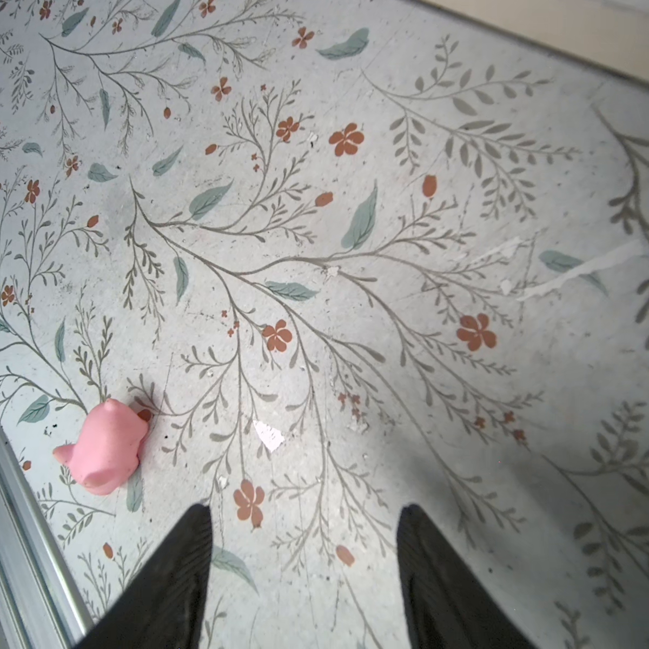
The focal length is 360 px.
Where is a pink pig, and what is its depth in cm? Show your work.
Location: (102, 458)
Opposite edges: (83, 424), (133, 471)
Size in pixels = √((133 − 83)² + (471 − 424)²) = 69 px
Actual size ≈ 3.4 cm
Depth = focal length × actual size / size in pixels = 360 × 3.4 / 69 = 17.7 cm
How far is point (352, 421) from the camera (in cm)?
15.7
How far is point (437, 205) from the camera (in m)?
0.156
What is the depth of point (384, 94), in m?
0.174
